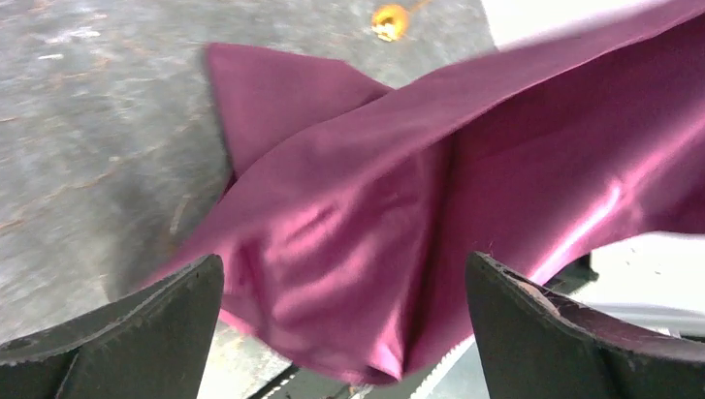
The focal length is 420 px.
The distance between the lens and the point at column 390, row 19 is 522 mm.
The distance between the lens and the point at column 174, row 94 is 328 mm.
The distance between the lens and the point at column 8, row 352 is 68 mm.
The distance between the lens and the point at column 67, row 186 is 270 mm.
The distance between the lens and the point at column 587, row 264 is 454 mm.
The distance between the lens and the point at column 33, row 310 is 249 mm.
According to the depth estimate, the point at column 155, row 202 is 307 mm from the camera.
